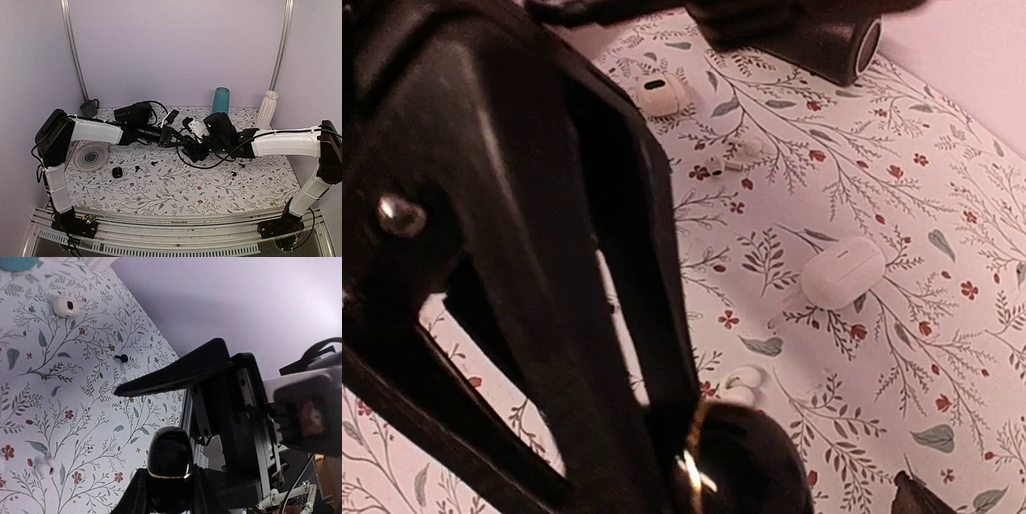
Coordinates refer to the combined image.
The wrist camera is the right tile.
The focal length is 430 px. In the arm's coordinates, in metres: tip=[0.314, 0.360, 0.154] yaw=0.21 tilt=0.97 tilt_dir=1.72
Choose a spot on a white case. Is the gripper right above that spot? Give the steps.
White case: at (842, 271)
Where the gripper would land: (740, 510)
Error right in the picture ≈ 0.080 m
Error up in the picture ≈ 0.146 m
Picture right, in the arm's axes = (cos(yaw), sin(yaw)) = (cos(0.21), sin(0.21)) = (0.978, 0.208)
Picture up, in the arm's axes = (-sin(yaw), cos(yaw)) = (-0.208, 0.978)
Move = error right · picture right + error up · picture up = 0.080 · (0.978, 0.208) + 0.146 · (-0.208, 0.978) = (0.048, 0.159) m
Target = tip + move = (0.314, 0.360) + (0.048, 0.159) = (0.362, 0.519) m
Distance to move = √(0.048² + 0.159²) = 0.166 m
Lined up (within 0.02 m)? 0.166 ≥ 0.02, so no
